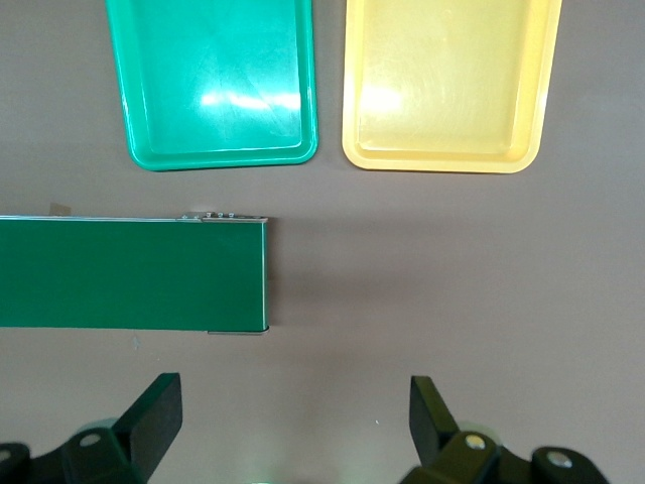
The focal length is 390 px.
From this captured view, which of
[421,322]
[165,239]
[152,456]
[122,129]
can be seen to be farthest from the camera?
[421,322]

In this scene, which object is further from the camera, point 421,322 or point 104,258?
point 421,322

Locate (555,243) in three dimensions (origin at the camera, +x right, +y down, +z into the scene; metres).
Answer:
(0.343, 0.000, 0.576)

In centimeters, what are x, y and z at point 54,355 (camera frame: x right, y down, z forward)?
(-42.9, 17.8, 61.3)

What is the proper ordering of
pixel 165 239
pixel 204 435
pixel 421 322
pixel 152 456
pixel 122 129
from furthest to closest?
pixel 204 435 → pixel 421 322 → pixel 122 129 → pixel 165 239 → pixel 152 456

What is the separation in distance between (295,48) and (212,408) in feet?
1.848

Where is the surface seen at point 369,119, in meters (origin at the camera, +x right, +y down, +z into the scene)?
(0.061, -0.170, 0.534)

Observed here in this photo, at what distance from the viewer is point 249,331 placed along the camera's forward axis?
1.744 ft

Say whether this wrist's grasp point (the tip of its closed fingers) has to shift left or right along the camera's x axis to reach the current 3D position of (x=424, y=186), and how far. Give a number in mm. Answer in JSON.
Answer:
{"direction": "right", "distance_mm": 153}

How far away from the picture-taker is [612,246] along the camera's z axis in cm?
57.8

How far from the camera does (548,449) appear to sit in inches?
3.90

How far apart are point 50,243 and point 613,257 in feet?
2.601

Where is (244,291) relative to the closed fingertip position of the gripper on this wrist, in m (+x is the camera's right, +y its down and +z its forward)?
(-0.097, 0.005, 0.356)

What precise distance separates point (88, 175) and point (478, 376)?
66.7 centimetres

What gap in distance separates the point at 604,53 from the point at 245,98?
48.2 cm

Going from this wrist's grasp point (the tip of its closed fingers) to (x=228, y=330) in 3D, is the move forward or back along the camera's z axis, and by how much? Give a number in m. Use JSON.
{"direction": "forward", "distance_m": 0.367}

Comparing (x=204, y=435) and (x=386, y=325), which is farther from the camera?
(x=204, y=435)

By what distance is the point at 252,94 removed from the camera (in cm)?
52.5

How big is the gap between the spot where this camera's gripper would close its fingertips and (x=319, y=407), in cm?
52.0

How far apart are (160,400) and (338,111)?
46.9cm

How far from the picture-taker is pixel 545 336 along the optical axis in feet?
2.007

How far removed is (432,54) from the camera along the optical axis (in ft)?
1.689

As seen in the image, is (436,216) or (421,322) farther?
(421,322)

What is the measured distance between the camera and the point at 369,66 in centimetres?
51.8

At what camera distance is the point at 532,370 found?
0.626 meters

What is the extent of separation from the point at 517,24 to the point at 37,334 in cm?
82.9

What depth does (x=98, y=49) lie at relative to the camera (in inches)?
20.09
